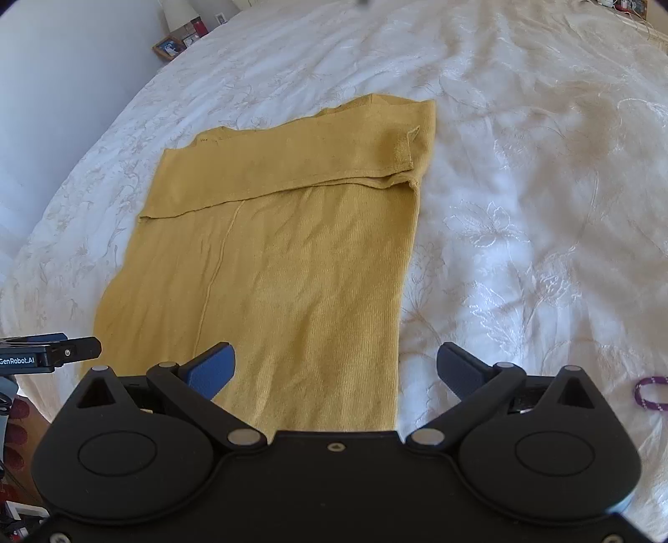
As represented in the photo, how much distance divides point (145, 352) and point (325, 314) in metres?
0.200

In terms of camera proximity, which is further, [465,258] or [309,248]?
[309,248]

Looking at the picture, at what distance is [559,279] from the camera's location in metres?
0.192

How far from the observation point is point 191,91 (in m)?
0.599

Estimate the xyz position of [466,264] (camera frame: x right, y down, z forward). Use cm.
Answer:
(9.4, -0.7, 21.3)

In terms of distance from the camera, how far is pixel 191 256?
0.315 m

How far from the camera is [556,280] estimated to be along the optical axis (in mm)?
193

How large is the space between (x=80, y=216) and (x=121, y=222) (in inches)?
8.25

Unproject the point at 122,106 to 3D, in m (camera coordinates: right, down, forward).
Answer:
(-1.213, -0.942, 1.241)

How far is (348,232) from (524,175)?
17.9 centimetres

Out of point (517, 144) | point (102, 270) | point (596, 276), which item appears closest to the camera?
point (596, 276)

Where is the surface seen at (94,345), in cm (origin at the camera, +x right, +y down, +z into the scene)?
(-19.7, 5.8, 19.1)

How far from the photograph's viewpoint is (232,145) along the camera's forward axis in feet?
1.284

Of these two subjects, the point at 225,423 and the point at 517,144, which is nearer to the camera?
the point at 225,423

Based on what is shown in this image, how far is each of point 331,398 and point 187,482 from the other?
0.549 ft

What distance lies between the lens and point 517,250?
21.6 centimetres

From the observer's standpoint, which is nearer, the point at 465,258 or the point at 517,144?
the point at 465,258

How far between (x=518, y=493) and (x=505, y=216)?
0.248m

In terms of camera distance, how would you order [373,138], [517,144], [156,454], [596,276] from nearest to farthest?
[156,454] → [596,276] → [517,144] → [373,138]

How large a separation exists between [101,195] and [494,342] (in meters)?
0.691

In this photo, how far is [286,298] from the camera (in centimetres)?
25.1

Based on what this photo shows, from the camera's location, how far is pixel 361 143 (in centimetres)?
31.5

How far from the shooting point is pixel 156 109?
0.627 metres
